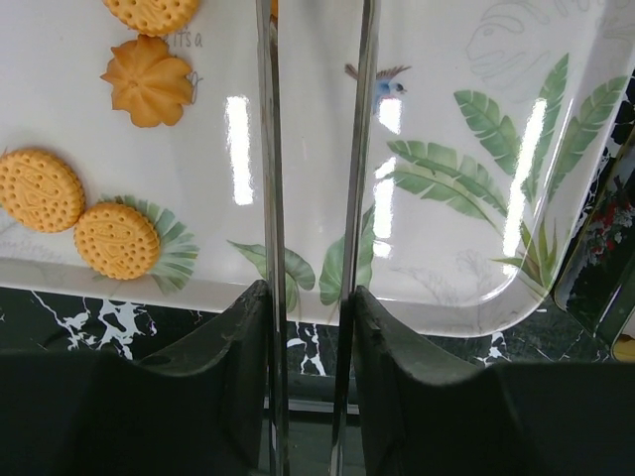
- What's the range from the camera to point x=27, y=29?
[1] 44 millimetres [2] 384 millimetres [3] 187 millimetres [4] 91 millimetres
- [3] 187 millimetres
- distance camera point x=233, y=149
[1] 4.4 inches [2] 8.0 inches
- [2] 8.0 inches
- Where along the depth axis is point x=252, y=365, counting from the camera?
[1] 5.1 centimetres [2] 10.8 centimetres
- [2] 10.8 centimetres
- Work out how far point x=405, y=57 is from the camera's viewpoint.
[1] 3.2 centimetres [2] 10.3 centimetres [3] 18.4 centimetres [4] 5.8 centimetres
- [3] 18.4 centimetres
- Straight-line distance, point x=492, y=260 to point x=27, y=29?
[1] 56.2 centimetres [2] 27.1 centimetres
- [2] 27.1 centimetres
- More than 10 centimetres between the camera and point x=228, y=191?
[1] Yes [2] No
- [1] Yes
